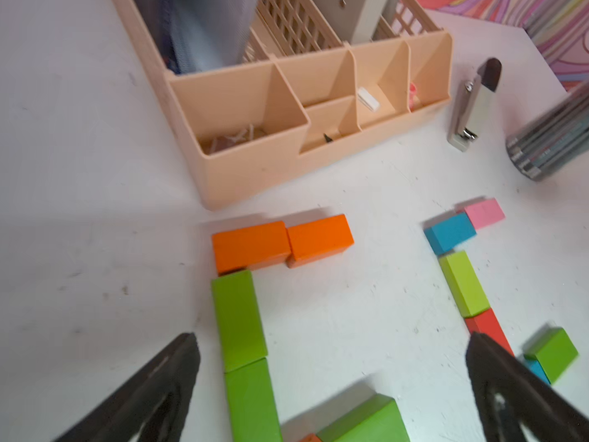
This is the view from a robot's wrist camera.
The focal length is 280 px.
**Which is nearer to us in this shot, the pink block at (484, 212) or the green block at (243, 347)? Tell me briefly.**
the green block

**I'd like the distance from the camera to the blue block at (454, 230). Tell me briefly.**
About 12.4in from the camera.

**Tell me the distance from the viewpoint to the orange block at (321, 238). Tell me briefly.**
Depth: 9.6in.

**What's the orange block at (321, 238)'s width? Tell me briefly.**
About 1.2in, judging by the image.

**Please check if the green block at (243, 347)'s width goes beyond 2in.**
No.

